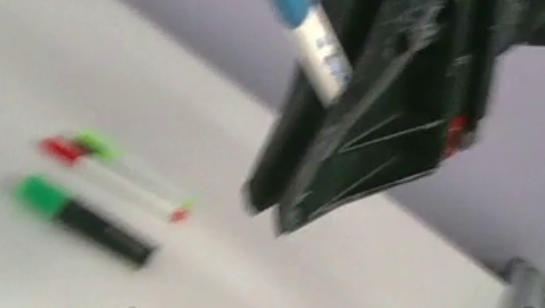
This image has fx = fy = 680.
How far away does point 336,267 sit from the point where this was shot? 61.4 centimetres.
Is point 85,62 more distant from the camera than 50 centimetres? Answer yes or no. Yes.
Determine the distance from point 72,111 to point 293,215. 41.1 centimetres.
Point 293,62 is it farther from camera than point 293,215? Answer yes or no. Yes.
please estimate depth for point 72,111 62.2 centimetres.
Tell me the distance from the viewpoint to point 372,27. 27.5 centimetres.
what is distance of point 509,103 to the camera 70.7 centimetres.
